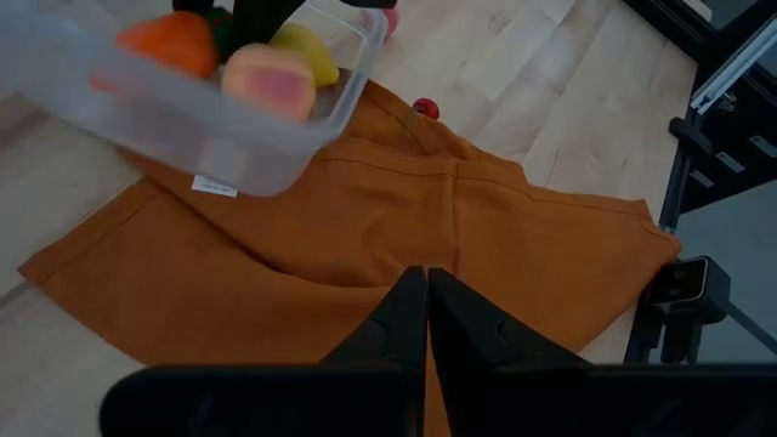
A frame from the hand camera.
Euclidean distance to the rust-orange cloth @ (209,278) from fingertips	16 centimeters
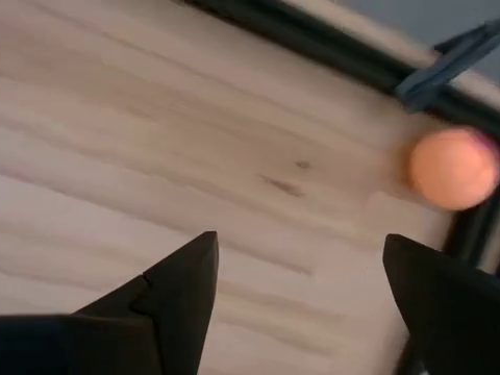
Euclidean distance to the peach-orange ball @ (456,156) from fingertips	15 centimeters
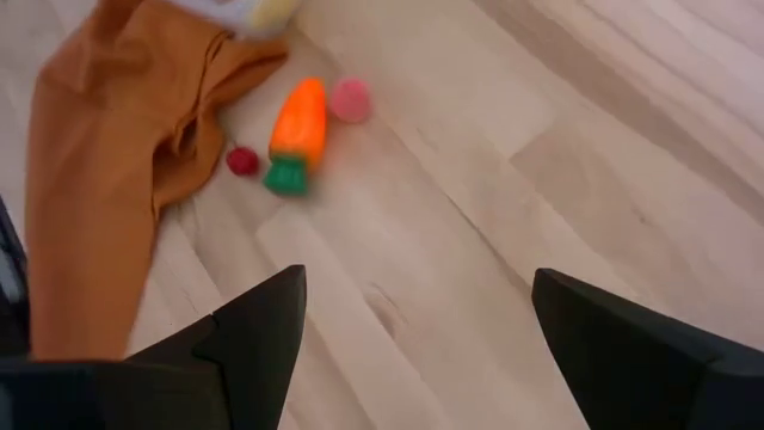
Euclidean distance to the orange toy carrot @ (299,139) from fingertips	19 centimeters
